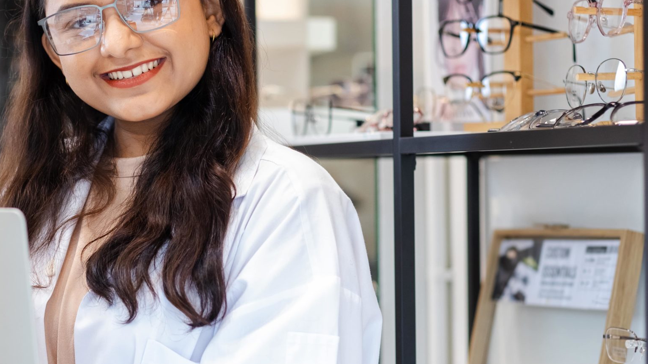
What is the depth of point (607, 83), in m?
1.493
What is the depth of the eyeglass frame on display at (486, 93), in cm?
191.0
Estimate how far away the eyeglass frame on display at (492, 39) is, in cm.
187.6
